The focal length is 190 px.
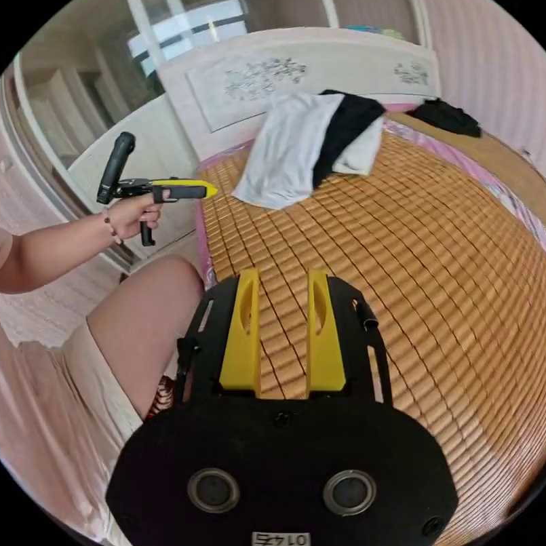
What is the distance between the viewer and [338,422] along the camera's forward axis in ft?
0.136

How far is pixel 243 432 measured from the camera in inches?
1.61

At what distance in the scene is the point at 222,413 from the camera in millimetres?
46

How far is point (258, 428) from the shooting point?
0.138 feet
